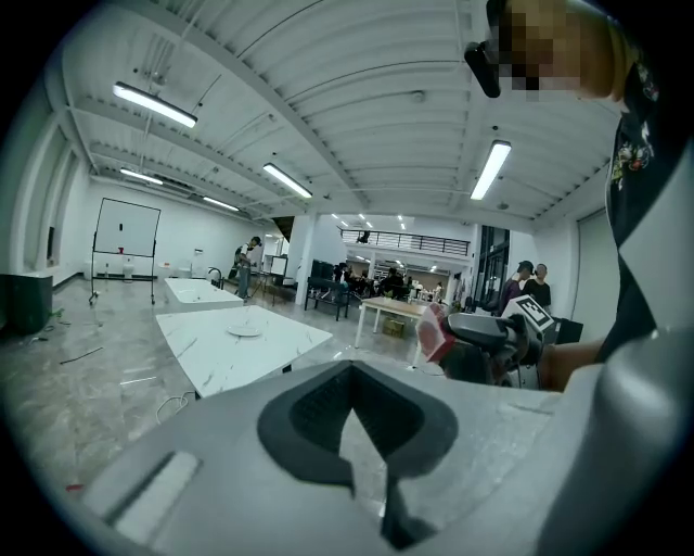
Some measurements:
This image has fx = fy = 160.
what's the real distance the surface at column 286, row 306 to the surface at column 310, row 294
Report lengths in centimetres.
Best guess: 71.1 cm.
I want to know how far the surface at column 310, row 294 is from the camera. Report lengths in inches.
171.6 in from the camera.
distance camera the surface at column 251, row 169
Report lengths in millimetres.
Close to 2848 mm.
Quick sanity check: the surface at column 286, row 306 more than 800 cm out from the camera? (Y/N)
N
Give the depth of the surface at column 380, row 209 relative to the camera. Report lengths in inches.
I'd estimate 145.1 in.
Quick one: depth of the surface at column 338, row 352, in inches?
Estimated at 90.3 in.
